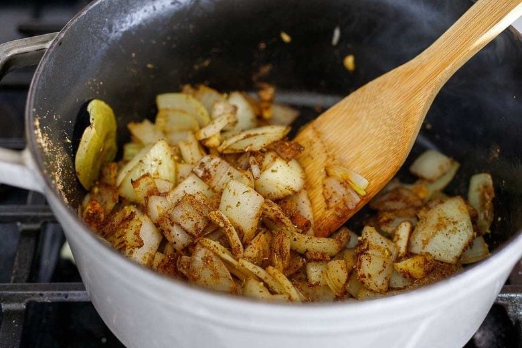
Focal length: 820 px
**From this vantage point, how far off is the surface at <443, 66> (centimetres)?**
38.9

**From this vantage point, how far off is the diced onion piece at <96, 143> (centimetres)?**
40.1

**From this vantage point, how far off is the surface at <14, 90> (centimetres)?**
45.9

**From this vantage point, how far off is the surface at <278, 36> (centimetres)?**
45.1

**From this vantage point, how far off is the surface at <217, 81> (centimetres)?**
46.2

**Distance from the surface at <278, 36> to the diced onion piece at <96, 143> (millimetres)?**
120

